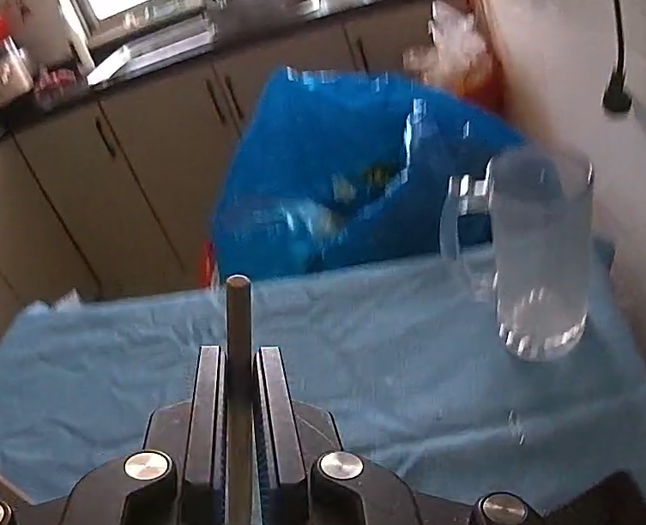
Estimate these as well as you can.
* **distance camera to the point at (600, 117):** 610 mm
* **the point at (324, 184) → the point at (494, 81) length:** 578 mm
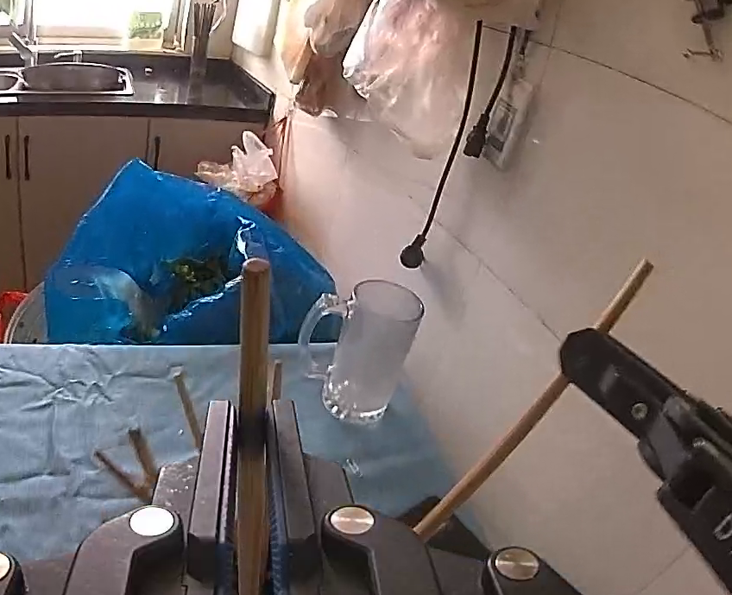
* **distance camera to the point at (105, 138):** 1255 mm
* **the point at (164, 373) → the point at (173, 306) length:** 308 mm
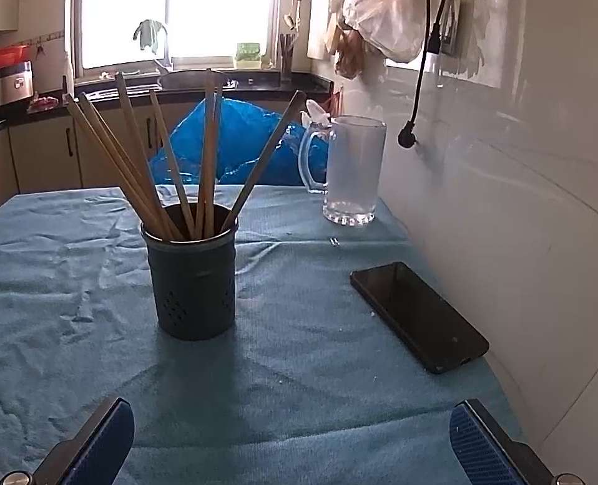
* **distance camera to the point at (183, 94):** 1416 mm
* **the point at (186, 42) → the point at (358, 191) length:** 1808 mm
